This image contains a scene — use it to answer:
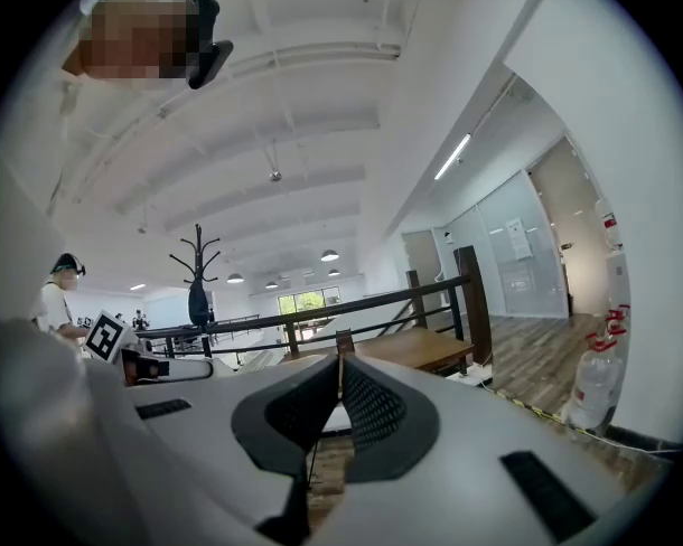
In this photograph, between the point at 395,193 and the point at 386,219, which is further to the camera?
the point at 386,219

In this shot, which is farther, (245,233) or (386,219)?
(245,233)

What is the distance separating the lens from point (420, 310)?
8.713 feet

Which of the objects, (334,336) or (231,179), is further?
(231,179)

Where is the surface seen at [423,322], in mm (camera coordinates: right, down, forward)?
(1391, 847, 2621)

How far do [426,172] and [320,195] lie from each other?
3.109 metres

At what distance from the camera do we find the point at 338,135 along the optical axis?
8.155 ft

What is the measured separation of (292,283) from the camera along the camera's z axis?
611.2cm

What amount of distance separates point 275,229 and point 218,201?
1.852m

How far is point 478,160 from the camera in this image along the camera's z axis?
7.511 feet

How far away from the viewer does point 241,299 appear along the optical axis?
5872 millimetres

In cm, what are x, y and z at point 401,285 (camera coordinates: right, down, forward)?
(140.9, 30.4, 382.4)

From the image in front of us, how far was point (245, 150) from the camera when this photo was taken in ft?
6.945

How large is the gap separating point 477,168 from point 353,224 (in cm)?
406.5

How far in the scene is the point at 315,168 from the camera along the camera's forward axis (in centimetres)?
320.6

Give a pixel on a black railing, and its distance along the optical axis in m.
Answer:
(356, 307), 1.305 m

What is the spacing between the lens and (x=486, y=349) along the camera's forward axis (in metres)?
1.264

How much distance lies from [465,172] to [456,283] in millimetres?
3010
